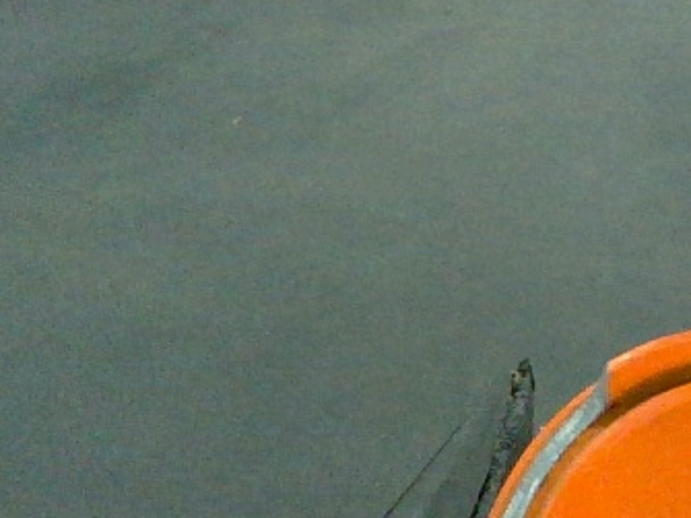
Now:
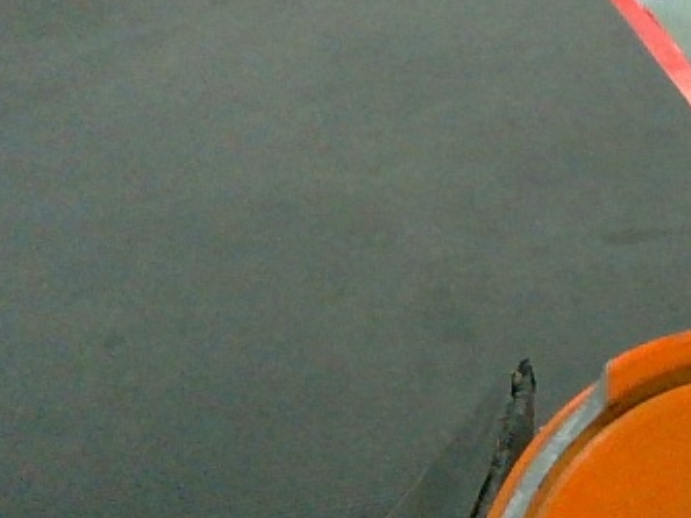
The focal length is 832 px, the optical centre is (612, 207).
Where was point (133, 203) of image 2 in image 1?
[457, 269]
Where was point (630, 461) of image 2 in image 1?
moved
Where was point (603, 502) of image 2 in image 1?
moved
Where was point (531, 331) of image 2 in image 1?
out of view
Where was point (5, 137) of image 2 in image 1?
[315, 149]
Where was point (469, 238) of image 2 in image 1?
out of view
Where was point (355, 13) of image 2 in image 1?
[671, 23]
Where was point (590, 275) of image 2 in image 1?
out of view
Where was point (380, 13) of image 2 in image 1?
out of view
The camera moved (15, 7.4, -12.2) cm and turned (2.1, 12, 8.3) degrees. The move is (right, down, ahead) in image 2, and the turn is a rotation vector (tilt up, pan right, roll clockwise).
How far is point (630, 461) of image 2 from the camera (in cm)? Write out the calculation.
In image 1: it moved, so can't triangulate
Estimated depth ≈ 6.7 cm
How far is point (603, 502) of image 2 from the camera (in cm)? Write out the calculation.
In image 1: it moved, so can't triangulate
Estimated depth ≈ 6.6 cm
